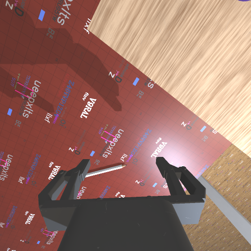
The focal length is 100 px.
Give the depth of the surface at (225,104) relative to the camera.
A) 10 inches
B) 7 inches
B)
How far is the surface at (66,33) away from the pencil seen at (105,170)?
A) 5 inches
B) 9 inches
B)
Checking: how far is the pencil seen at (105,170) from my camera right now?
A) 6 inches
B) 3 inches
C) 8 inches
D) 4 inches
C)
Distance from the surface at (38,112) to the surface at (214,35)?
A) 12 inches
B) 25 inches
C) 6 inches
A)
How far is the surface at (240,22) from the surface at (225,104)?
A) 5 inches
B) 3 inches
A)
